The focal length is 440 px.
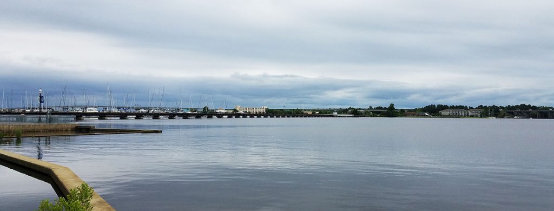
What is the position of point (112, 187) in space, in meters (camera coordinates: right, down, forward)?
(-7.52, 3.74, 20.02)

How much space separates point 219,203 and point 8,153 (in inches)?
727

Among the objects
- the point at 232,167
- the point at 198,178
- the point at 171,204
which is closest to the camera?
the point at 171,204

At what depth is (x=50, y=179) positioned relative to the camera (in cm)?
2055

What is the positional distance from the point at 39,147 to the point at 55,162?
13912 millimetres

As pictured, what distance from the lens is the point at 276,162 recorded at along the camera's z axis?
31812mm

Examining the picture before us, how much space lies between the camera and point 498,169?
29.6 m

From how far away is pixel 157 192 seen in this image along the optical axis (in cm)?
1903

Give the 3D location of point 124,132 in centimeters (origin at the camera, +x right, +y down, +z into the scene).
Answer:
(-2444, 430, 7038)

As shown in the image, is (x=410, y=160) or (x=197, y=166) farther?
(x=410, y=160)

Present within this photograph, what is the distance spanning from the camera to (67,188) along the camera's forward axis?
15977mm

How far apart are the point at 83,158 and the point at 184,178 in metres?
12.3

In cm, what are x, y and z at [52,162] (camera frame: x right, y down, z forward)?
(-1477, 372, 2888)

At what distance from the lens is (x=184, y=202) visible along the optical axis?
17.1m

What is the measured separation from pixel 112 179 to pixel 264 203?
932 cm

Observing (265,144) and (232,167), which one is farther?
(265,144)

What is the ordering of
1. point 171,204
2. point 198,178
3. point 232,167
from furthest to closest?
1. point 232,167
2. point 198,178
3. point 171,204

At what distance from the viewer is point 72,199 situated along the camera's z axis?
33.9 ft

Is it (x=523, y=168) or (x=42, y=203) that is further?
(x=523, y=168)

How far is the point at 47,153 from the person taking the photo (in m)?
34.4

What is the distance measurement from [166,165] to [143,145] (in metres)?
17.9

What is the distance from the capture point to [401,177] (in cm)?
2483

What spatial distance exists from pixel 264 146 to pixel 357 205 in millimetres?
30917
